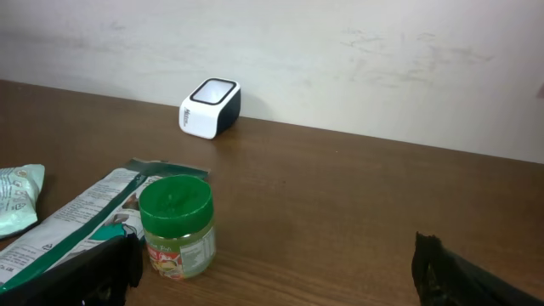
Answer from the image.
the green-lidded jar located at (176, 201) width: 6.1 centimeters
